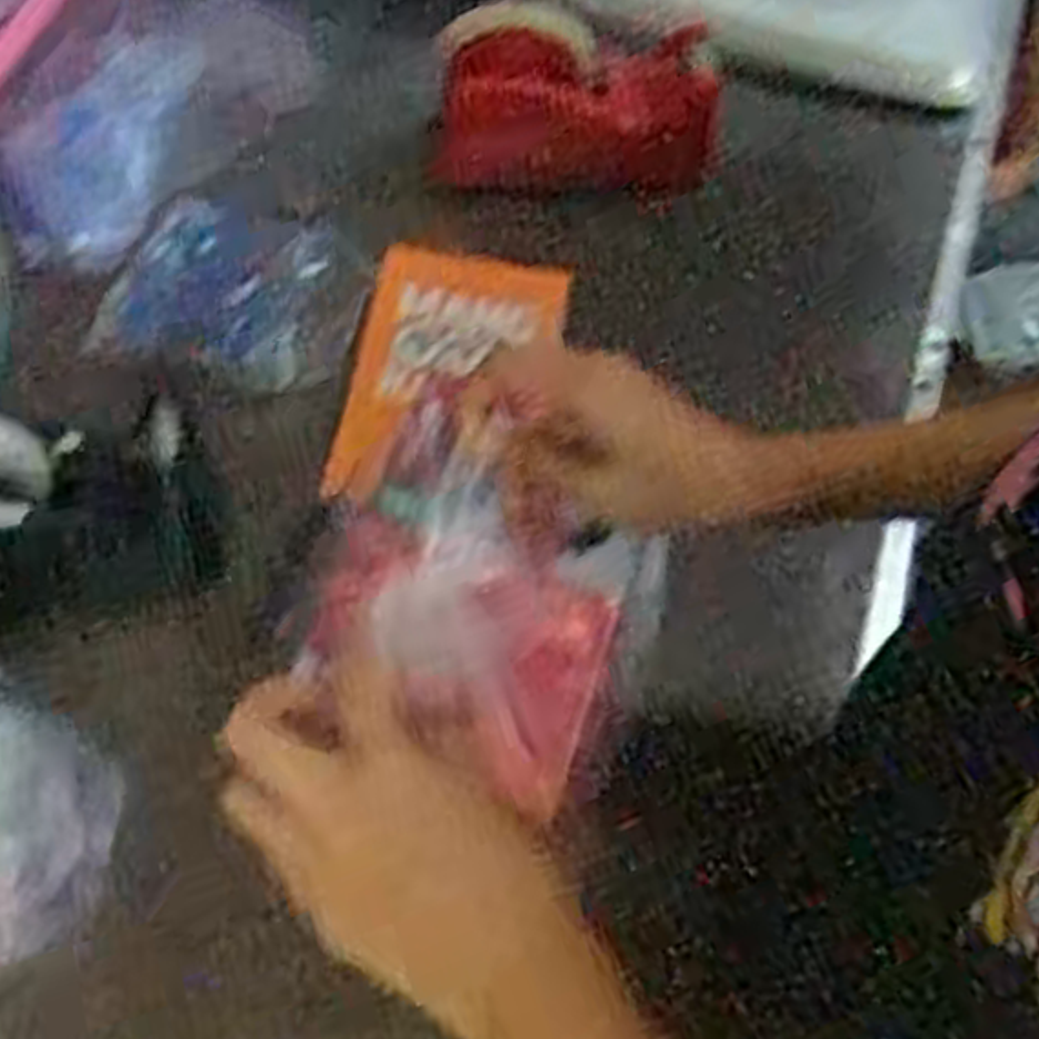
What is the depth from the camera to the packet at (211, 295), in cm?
74.2
